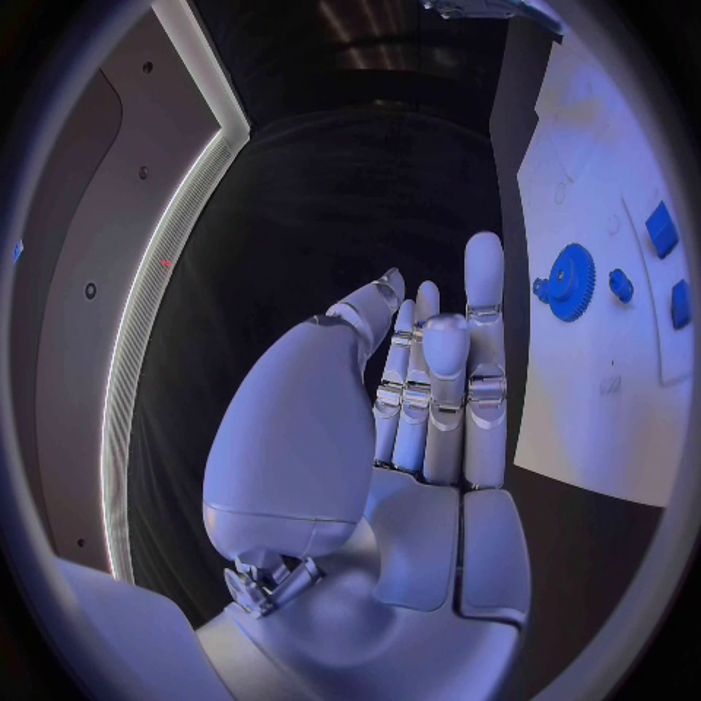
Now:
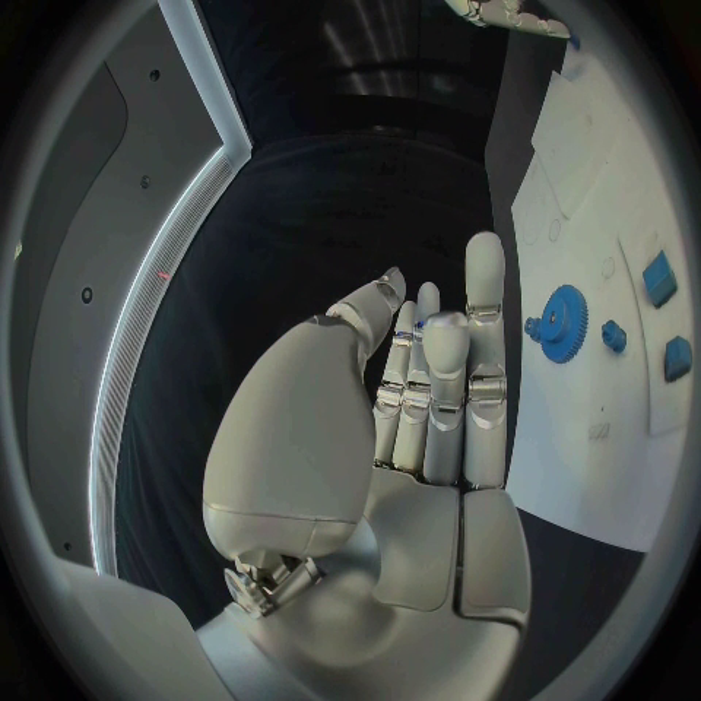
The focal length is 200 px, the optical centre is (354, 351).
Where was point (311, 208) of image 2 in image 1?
[313, 184]
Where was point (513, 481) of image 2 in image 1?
[524, 444]
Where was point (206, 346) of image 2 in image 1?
[212, 329]
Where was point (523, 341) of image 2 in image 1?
[531, 302]
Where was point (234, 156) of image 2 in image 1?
[232, 139]
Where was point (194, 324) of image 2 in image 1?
[199, 308]
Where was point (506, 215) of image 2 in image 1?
[511, 183]
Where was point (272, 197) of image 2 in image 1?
[273, 177]
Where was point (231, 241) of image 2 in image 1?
[233, 223]
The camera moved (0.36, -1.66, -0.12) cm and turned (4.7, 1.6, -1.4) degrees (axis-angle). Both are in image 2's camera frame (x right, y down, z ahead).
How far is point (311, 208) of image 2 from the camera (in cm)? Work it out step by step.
Same point in image 1: (313, 184)
Lens distortion: too large to triangulate
Depth by eye ≈ 80.4 cm
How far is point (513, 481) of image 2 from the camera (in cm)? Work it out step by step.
Same point in image 1: (524, 444)
Lens distortion: too large to triangulate
Depth by eye ≈ 16.5 cm
